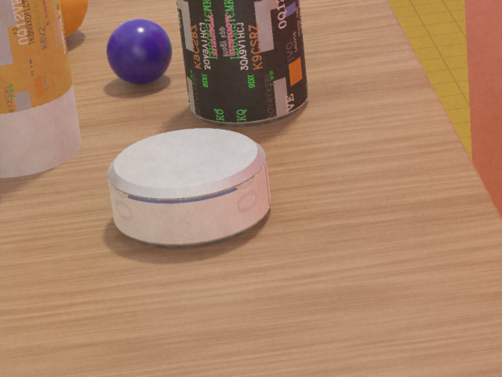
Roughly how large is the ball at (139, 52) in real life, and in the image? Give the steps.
True size ≈ 4.2 cm
Endpoints: (139, 19), (139, 84)
Size in pixels = 84 - 19 = 65 px
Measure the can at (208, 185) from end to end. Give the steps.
True size ≈ 8.3 cm
Endpoints: (111, 199), (267, 177)
Size in pixels = sqrt((267 - 111)^2 + (199 - 177)^2) = 158 px
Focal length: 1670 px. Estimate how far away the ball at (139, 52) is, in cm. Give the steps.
Depth = focal length * true size / size in pixels = 1670 * 4.2 / 65 = 107.9 cm
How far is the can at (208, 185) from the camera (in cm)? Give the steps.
Depth = focal length * true size / size in pixels = 1670 * 8.3 / 158 = 87.7 cm
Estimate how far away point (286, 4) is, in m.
0.985
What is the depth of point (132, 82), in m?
1.079
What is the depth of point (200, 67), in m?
0.997
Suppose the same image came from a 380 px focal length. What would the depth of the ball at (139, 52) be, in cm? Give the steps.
Depth = focal length * true size / size in pixels = 380 * 4.2 / 65 = 24.6 cm
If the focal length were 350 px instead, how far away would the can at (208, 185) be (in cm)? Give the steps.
Depth = focal length * true size / size in pixels = 350 * 8.3 / 158 = 18.4 cm
